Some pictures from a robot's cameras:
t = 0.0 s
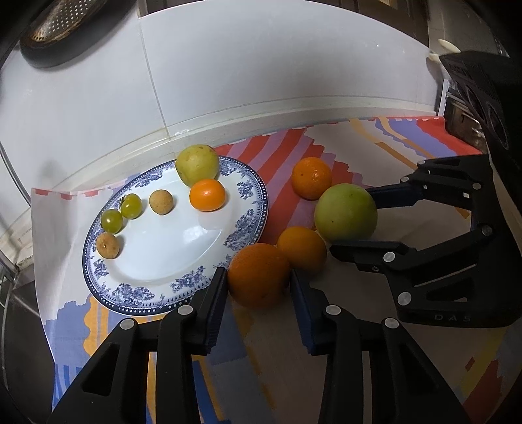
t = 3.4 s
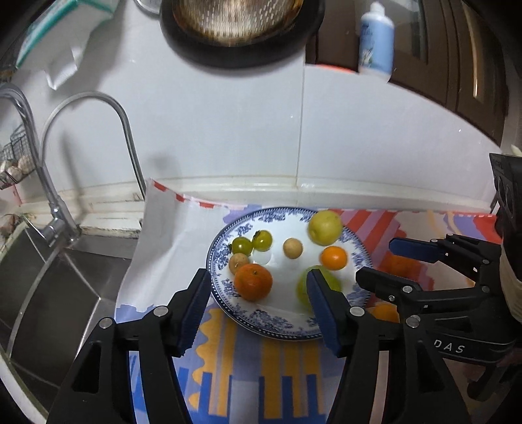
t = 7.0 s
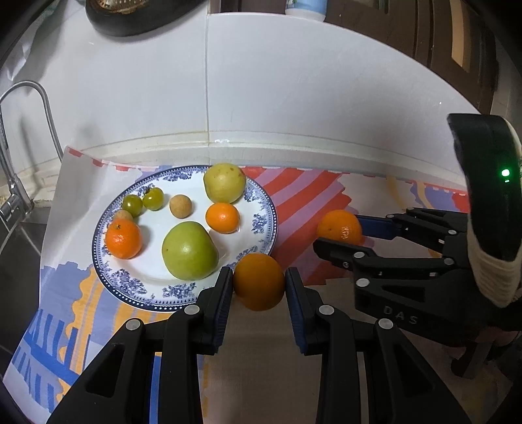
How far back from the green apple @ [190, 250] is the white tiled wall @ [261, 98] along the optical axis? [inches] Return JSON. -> {"result_in": 4}
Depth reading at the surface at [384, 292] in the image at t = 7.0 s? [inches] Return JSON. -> {"result_in": 3}
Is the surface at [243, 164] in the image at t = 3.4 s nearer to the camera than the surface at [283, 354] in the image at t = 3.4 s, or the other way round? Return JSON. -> {"result": "surface at [283, 354] in the image at t = 3.4 s"}
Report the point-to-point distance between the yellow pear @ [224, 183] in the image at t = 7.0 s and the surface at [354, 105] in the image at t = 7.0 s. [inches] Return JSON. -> {"result_in": 9}
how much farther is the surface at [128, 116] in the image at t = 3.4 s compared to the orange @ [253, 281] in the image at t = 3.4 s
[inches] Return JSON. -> {"result_in": 2}
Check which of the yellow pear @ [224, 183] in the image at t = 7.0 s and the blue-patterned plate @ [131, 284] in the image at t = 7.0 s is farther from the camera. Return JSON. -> {"result": "yellow pear"}
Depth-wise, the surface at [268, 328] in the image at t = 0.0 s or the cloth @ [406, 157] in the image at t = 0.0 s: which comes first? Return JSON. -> {"result": "surface at [268, 328] in the image at t = 0.0 s"}
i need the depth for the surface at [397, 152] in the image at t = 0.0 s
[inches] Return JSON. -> {"result_in": 10}
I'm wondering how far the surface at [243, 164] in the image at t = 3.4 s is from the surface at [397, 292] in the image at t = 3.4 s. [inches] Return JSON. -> {"result_in": 11}
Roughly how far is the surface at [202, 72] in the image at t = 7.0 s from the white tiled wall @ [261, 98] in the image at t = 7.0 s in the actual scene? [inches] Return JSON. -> {"result_in": 4}
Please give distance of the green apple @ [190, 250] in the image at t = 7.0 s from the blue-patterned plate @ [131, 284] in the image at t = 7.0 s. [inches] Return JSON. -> {"result_in": 3}
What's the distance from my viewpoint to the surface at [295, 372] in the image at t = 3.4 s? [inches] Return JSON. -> {"result_in": 6}
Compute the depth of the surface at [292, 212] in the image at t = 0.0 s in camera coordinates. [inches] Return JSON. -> {"result_in": 7}
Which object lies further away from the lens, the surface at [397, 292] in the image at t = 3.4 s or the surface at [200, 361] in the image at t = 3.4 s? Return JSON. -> {"result": "surface at [200, 361] in the image at t = 3.4 s"}
